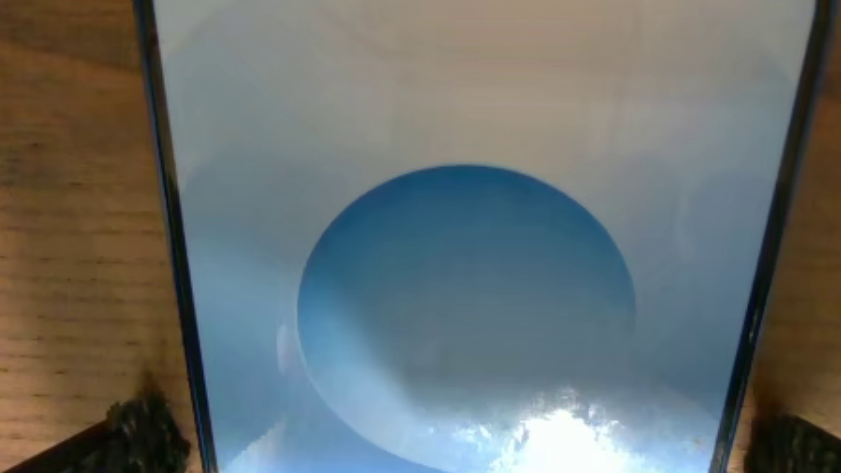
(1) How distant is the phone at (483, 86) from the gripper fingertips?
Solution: Approximately 5.7 cm.
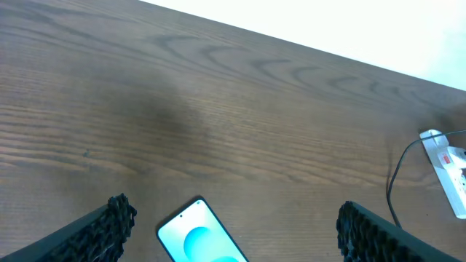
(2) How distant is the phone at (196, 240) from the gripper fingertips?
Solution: Approximately 23.9 cm.
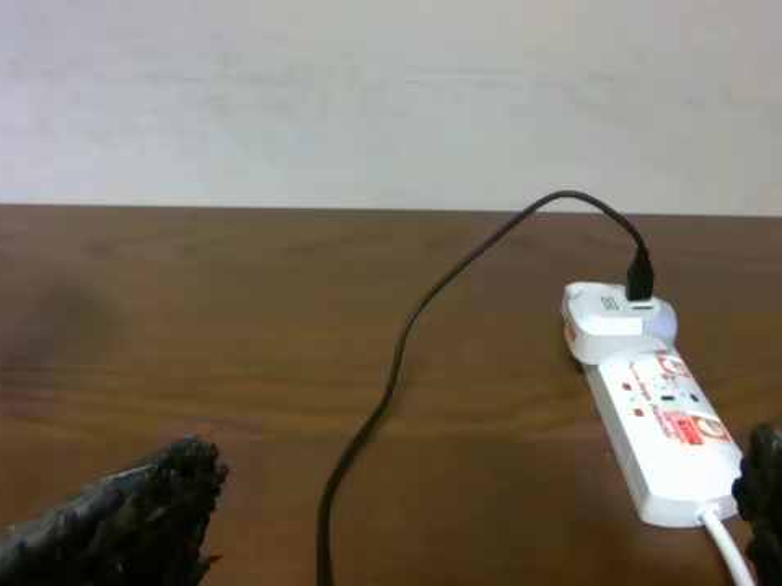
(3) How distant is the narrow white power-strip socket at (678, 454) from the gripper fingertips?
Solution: Approximately 22.2 cm.
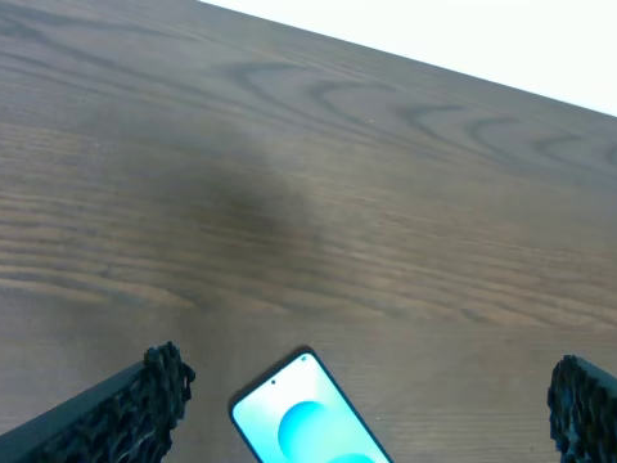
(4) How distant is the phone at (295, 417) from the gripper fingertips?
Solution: Approximately 23.9 cm.
